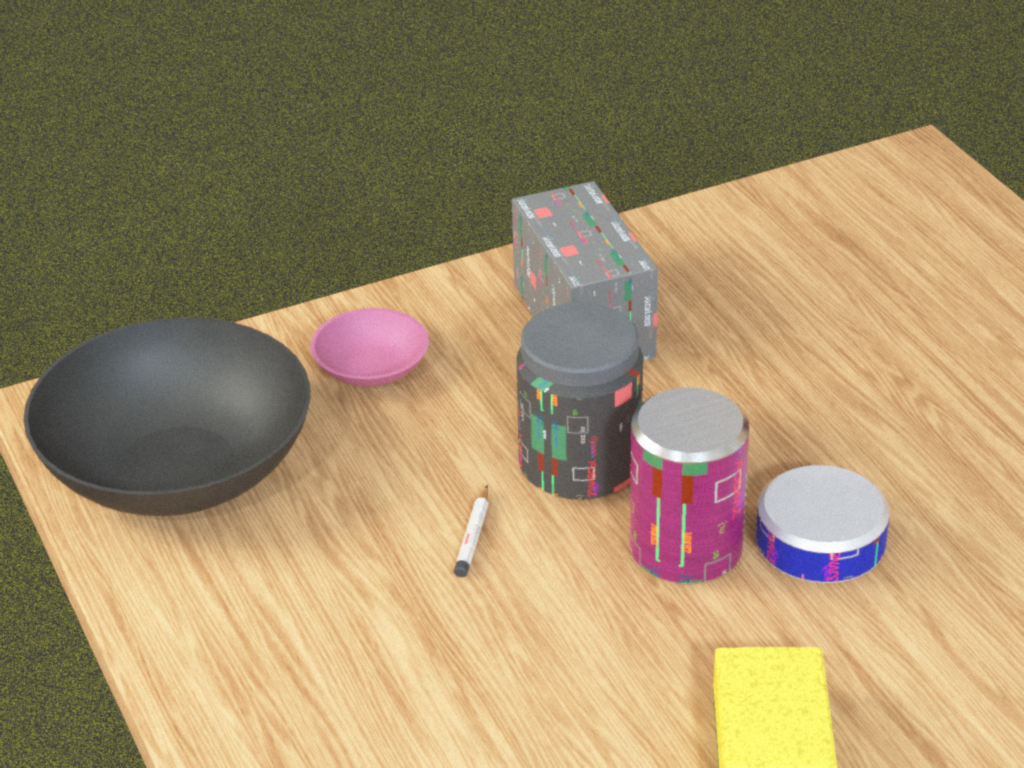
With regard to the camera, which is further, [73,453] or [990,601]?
[73,453]

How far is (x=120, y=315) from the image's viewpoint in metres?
2.863

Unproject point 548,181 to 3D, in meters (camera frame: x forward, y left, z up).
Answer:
(3.091, -0.050, 0.278)

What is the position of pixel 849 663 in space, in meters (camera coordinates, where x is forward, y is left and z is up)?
(1.394, -0.209, -0.173)

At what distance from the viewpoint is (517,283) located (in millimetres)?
1710

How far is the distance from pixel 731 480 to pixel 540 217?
326 millimetres

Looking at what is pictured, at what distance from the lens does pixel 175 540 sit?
1.498m

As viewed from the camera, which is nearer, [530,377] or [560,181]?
[530,377]

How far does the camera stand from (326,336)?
1.646 metres

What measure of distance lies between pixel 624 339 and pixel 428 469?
174mm

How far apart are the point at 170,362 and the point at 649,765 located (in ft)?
1.598

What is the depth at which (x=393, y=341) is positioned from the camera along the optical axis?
1657 millimetres

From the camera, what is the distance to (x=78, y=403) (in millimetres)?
1571

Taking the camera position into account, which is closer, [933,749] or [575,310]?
[933,749]

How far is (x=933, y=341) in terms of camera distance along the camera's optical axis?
1.654 metres

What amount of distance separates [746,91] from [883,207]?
4.926 feet

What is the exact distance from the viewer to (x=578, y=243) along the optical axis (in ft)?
5.323
